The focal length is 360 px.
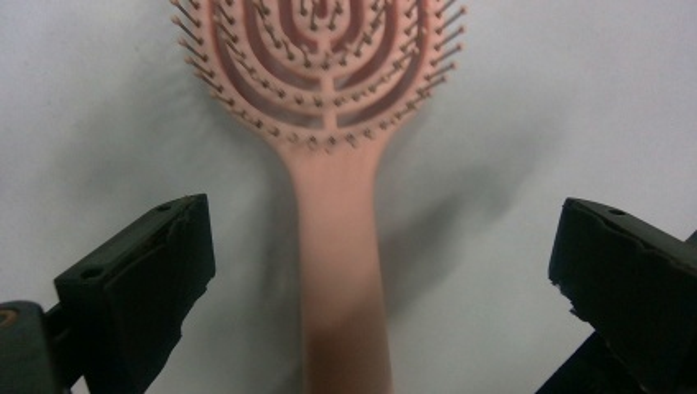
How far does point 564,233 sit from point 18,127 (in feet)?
0.51

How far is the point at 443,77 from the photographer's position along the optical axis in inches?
4.51

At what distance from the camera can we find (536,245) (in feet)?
0.42

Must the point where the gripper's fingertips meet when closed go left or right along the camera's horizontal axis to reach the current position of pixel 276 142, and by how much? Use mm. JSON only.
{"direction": "left", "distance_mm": 29}

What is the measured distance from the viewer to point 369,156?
10.0cm

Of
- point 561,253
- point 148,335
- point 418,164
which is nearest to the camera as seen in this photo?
point 148,335

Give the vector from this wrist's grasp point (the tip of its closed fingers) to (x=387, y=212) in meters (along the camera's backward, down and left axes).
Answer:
(-0.007, -0.002, -0.003)

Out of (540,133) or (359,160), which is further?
(540,133)

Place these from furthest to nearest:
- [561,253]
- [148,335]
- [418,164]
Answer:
[418,164]
[561,253]
[148,335]

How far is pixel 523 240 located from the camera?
0.13 m

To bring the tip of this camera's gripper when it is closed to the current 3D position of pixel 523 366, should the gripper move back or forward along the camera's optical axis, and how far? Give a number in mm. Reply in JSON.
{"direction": "forward", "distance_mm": 22}

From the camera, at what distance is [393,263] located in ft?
0.41

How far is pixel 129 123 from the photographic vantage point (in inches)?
4.27

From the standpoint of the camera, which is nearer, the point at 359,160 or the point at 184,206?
the point at 184,206

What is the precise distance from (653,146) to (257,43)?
0.454ft

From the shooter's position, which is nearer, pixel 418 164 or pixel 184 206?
pixel 184 206

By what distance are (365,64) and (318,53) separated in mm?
14

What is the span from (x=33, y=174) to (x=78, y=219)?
0.02 metres

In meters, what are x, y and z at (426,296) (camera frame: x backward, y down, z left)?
(-0.127, 0.035, -0.028)

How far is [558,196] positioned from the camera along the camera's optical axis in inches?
4.93

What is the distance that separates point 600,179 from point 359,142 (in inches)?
3.59

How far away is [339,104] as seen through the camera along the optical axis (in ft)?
0.33

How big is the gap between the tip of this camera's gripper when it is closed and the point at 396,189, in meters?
0.01

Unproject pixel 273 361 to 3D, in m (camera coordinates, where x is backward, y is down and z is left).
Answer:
(-0.126, 0.058, 0.027)

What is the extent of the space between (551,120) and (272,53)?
94 mm

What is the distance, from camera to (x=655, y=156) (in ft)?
0.41

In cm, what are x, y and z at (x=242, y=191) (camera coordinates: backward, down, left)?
(-11.5, -0.2, 3.4)
